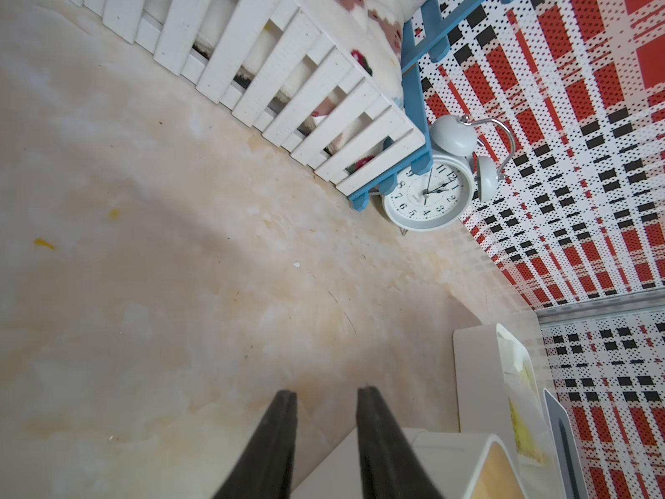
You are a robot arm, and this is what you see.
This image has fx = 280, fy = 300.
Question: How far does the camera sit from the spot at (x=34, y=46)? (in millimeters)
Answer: The depth is 156 millimeters.

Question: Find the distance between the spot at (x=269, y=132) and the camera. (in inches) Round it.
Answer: 10 inches, roughly.

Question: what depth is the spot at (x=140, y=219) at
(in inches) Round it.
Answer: Roughly 7 inches.

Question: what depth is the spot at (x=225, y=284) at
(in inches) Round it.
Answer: Roughly 8 inches.

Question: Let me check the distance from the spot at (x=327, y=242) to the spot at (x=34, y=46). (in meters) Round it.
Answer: Close to 0.23 meters.

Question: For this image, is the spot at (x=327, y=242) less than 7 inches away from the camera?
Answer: No.

